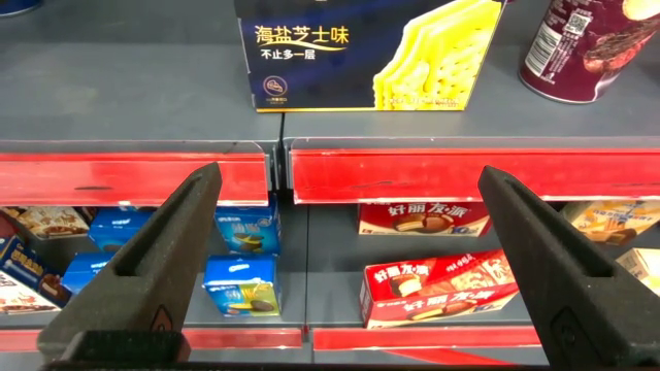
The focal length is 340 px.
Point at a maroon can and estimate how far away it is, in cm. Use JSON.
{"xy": [594, 32], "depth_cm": 22.6}
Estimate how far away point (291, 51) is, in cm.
21.9
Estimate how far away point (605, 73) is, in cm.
24.4
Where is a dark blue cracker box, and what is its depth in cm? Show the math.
Location: (241, 288)
Edge pixels: (203, 285), (277, 285)
Span in pixels = 277 - 203 = 74 px
Physical span: about 10.2 cm
Distance from the camera = focal length * physical span / span in pixels = 340 * 10.2 / 74 = 46.9 cm
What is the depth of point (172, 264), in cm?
8.0
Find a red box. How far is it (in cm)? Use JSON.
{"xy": [418, 217], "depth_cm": 61.4}
